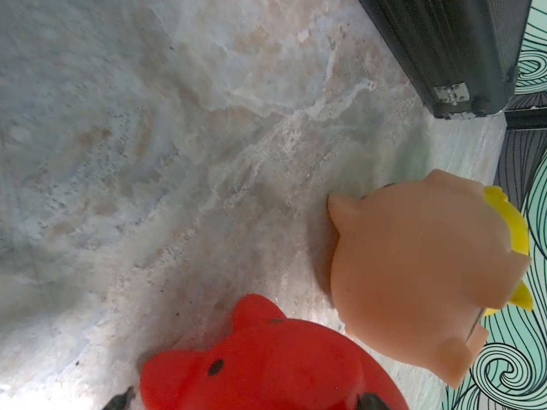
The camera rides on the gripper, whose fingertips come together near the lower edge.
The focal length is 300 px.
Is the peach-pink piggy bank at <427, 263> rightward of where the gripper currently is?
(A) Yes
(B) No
A
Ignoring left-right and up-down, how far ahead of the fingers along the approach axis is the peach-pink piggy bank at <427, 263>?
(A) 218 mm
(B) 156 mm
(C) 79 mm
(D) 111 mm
C
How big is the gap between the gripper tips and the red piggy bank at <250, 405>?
3 mm
